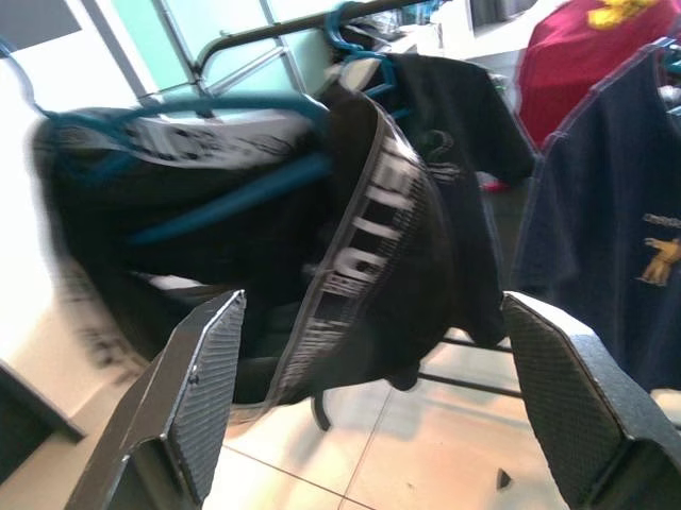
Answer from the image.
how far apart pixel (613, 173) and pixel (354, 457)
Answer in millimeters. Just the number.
829
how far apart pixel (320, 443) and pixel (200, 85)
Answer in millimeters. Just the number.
840
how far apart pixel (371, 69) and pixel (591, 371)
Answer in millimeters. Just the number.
562
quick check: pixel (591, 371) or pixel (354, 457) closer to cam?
pixel (591, 371)
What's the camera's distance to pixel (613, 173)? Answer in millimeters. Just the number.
429
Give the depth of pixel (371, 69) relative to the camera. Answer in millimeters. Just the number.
575
